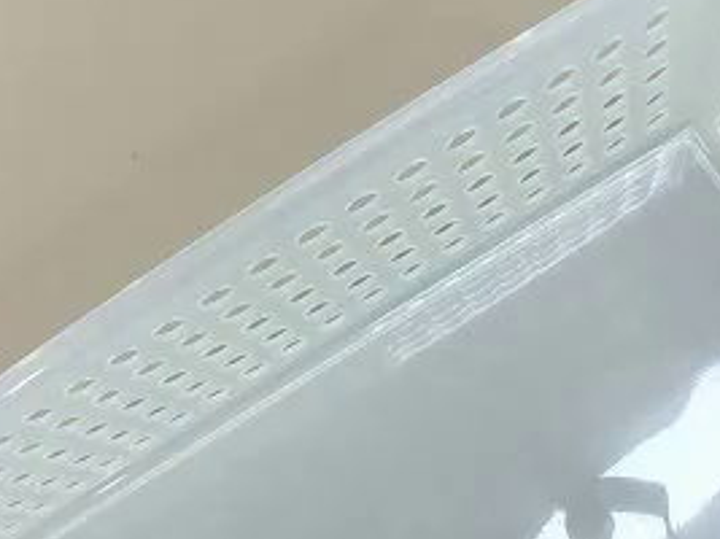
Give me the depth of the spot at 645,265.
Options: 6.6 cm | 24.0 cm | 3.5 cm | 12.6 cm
24.0 cm
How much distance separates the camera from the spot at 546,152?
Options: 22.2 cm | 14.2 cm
22.2 cm
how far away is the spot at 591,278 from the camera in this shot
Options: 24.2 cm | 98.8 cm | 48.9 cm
24.2 cm
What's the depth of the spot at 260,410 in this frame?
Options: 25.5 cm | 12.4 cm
25.5 cm
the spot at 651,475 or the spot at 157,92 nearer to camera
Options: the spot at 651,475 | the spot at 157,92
the spot at 651,475
